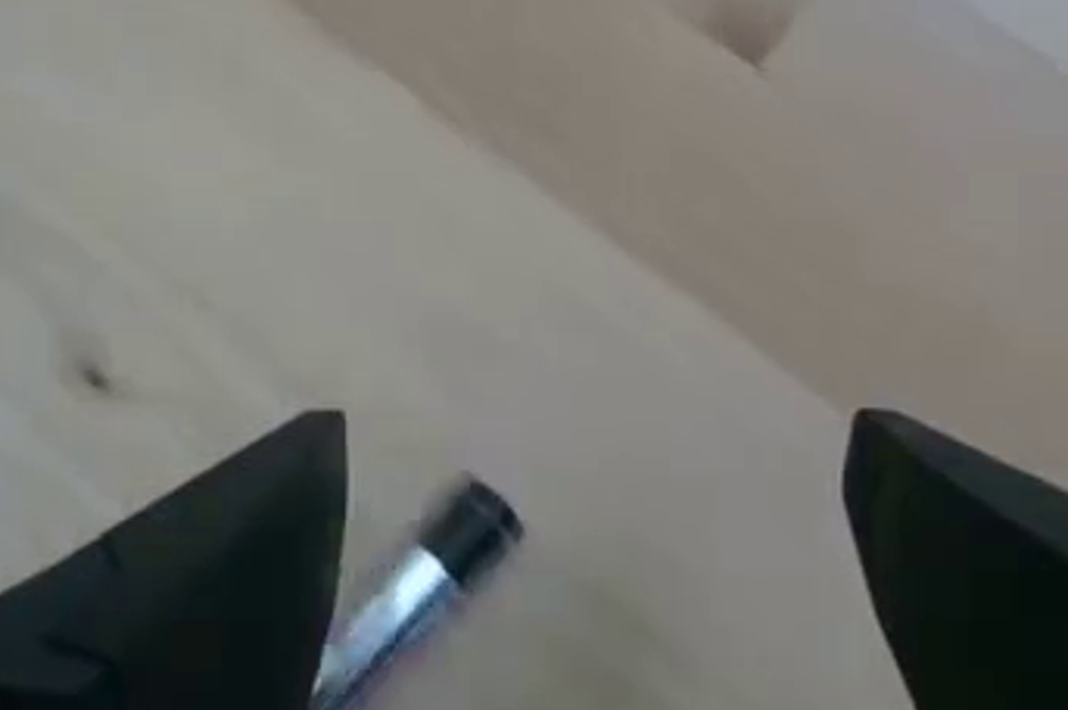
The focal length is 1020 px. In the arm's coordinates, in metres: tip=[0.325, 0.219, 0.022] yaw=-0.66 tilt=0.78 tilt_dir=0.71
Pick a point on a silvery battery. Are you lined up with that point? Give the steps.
Silvery battery: pixel (428, 565)
Going straight down, the gripper lands at: (536, 511)
Offset right in the picture ≈ -0.015 m
Offset up in the picture ≈ -0.008 m
Picture right, in the arm's axes = (cos(yaw), sin(yaw)) = (cos(-0.66), sin(-0.66)) = (0.790, -0.613)
Picture up, in the arm's axes = (-sin(yaw), cos(yaw)) = (0.613, 0.790)
Move = offset right * picture right + offset up * picture up = -0.015 * (0.790, -0.613) + (-0.008) * (0.613, 0.790) = (-0.017, 0.003) m
Goal = tip + move = (0.325, 0.219) + (-0.017, 0.003) = (0.308, 0.222) m
Distance to move = sqrt((-0.017)^2 + 0.003^2) = 0.017 m
Lined up (within 0.02 m)? 0.017 < 0.02, so yes
